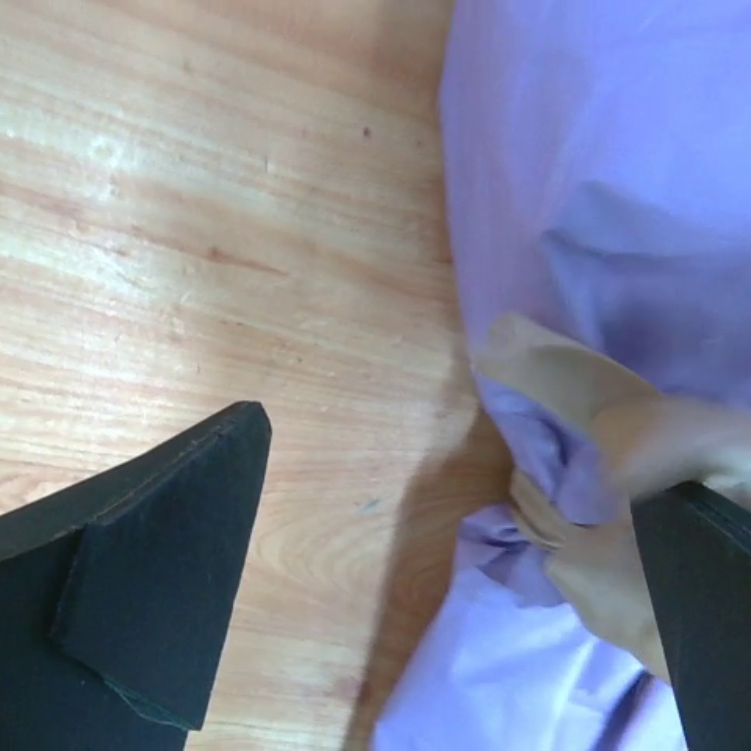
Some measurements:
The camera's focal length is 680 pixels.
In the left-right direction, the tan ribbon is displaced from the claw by 5.4 cm to the right.
